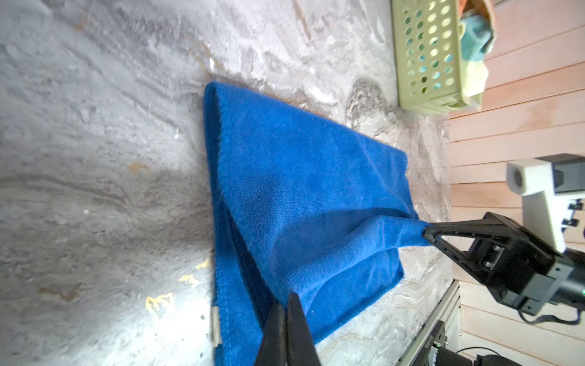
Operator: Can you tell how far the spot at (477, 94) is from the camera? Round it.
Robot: 41 centimetres
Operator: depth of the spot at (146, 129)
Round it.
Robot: 12 centimetres
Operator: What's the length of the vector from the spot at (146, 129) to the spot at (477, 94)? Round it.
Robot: 56 centimetres
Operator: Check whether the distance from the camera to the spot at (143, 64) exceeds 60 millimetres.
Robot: yes
